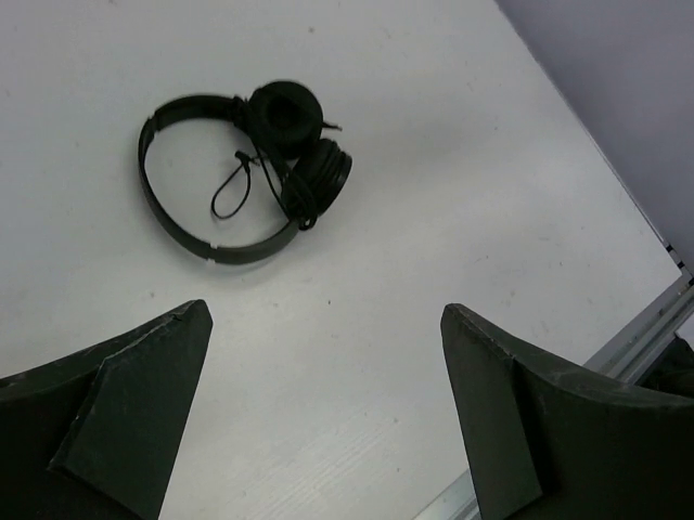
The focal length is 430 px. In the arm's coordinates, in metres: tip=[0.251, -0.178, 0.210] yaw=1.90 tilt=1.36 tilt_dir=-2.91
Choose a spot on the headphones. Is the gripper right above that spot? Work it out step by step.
Headphones: pixel (280, 118)
Going straight down, the gripper lands at: (223, 393)
Offset right in the picture ≈ 0.011 m
Offset up in the picture ≈ 0.221 m
Picture right, in the arm's axes = (cos(yaw), sin(yaw)) = (cos(1.90), sin(1.90)) = (-0.323, 0.946)
Picture up, in the arm's axes = (-sin(yaw), cos(yaw)) = (-0.946, -0.323)
Move = offset right · picture right + offset up · picture up = 0.011 · (-0.323, 0.946) + 0.221 · (-0.946, -0.323) = (-0.213, -0.061) m
New position = tip + move = (0.251, -0.178) + (-0.213, -0.061) = (0.038, -0.239) m
Distance to move = √((-0.213)² + (-0.061)²) = 0.222 m
Lined up (within 0.02 m)? 0.222 ≥ 0.02, so no
